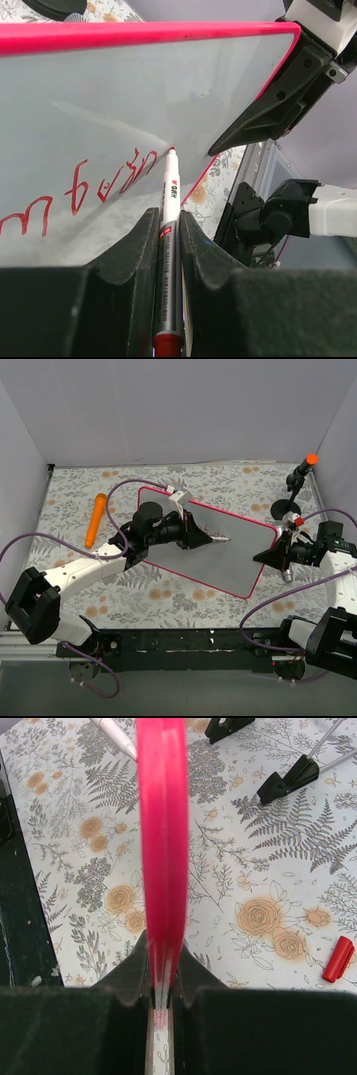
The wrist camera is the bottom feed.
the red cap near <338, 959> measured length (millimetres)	43
